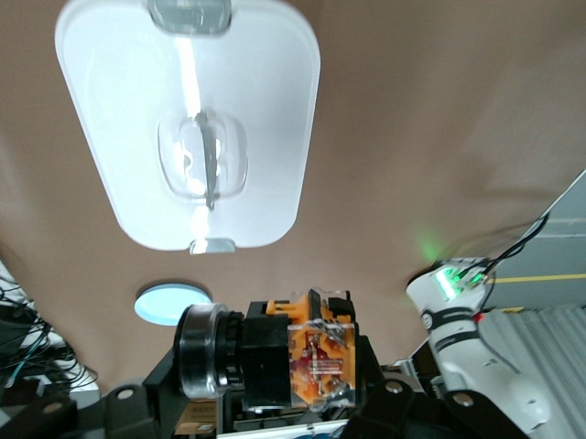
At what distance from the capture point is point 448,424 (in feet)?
0.33

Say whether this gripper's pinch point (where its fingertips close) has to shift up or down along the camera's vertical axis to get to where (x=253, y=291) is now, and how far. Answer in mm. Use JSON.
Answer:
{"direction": "down", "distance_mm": 122}

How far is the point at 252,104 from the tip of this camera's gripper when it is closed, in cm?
27.3

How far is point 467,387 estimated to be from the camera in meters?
0.76

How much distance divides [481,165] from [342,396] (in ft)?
2.25

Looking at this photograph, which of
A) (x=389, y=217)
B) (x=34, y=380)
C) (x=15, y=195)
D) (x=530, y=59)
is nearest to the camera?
(x=530, y=59)

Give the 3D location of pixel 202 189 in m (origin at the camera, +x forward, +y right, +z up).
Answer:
(0.438, -0.114, 0.039)

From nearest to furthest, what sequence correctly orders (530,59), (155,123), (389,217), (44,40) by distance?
(155,123)
(44,40)
(530,59)
(389,217)

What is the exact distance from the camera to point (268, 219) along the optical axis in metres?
0.49

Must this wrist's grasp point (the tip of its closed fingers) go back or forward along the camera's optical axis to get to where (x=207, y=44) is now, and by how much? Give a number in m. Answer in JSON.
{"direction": "forward", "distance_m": 0.151}

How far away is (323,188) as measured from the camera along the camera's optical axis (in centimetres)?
67.8

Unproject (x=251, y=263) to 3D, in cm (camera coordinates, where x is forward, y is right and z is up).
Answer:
(82.7, -10.2, -10.0)

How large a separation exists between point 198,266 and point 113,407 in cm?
72.5

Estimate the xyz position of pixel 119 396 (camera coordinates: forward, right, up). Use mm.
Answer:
(109, -54, -54)

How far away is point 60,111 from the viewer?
1.628 ft

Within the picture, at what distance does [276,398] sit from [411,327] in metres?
1.23

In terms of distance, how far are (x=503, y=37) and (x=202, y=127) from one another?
449 millimetres

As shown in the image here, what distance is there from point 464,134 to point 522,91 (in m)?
0.11

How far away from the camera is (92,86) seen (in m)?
0.33

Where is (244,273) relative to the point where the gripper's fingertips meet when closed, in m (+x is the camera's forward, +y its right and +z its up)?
(0.688, -0.111, -0.068)

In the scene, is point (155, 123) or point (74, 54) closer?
point (74, 54)

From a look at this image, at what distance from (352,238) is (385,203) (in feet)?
0.39

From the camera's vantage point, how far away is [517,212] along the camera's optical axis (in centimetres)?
82.7

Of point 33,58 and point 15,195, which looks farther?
point 15,195

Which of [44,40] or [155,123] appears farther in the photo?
[44,40]

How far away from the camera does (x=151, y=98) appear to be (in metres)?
0.34

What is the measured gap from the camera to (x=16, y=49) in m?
0.43
